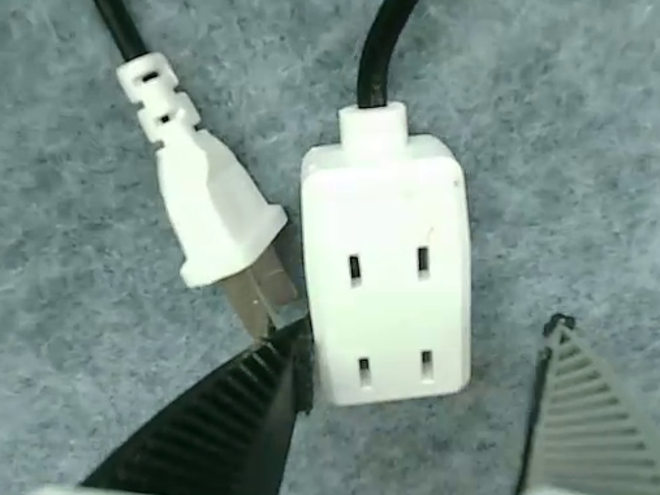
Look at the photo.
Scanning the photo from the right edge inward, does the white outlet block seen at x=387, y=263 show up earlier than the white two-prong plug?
Yes.
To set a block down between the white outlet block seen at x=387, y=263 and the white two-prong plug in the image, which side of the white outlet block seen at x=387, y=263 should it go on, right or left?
Left.
